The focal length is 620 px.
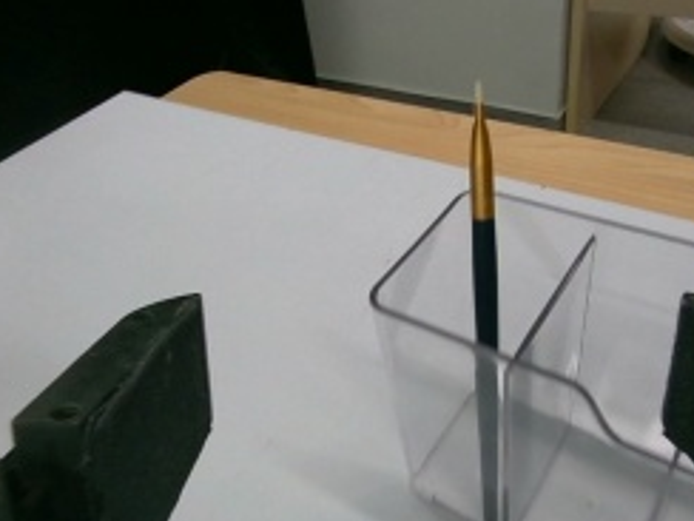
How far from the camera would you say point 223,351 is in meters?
0.306

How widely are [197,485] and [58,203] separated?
272 millimetres

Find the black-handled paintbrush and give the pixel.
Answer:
(482, 277)

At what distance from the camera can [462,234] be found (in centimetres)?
19.6

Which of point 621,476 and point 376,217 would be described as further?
point 376,217

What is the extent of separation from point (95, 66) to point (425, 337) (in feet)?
4.633

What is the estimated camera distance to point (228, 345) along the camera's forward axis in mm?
307

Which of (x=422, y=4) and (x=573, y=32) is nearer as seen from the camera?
(x=573, y=32)

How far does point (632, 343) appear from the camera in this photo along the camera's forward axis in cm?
19.1

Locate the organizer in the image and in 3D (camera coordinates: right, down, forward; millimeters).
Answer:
(624, 368), at (92, 36, 199)

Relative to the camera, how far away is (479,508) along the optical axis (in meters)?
0.203

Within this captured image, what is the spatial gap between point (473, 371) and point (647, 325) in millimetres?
67

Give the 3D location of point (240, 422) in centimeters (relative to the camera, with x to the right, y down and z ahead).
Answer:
(-4.6, 7.1, 27.0)

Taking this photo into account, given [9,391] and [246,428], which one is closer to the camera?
[246,428]

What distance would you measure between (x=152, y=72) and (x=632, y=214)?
1378mm

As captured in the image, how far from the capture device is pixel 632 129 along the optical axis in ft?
4.866

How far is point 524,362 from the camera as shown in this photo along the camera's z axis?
144 millimetres

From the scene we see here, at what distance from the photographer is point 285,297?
12.92 inches

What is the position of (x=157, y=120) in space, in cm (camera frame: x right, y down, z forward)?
(-15.4, -11.4, 52.2)
